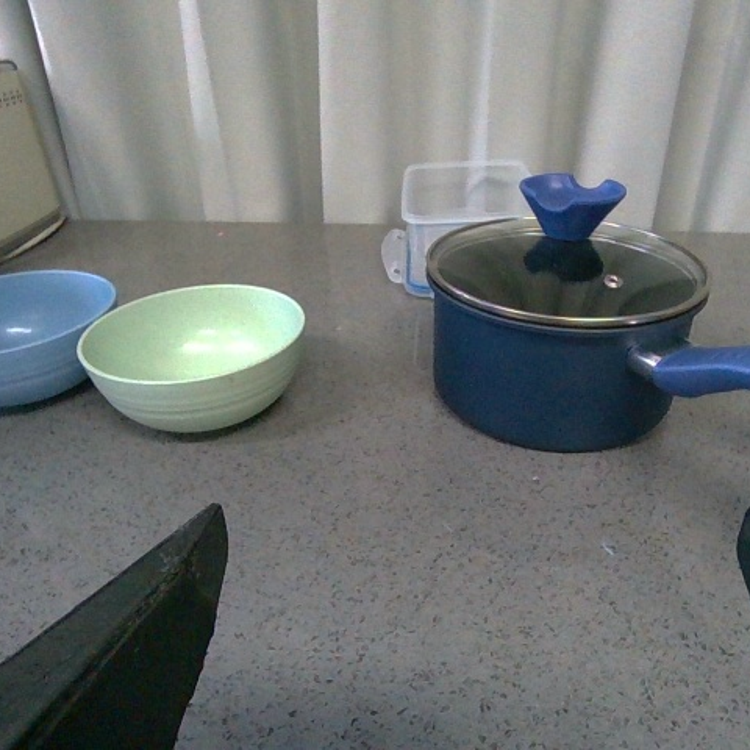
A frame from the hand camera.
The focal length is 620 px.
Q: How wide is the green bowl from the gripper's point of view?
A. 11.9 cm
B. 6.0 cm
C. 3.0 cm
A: A
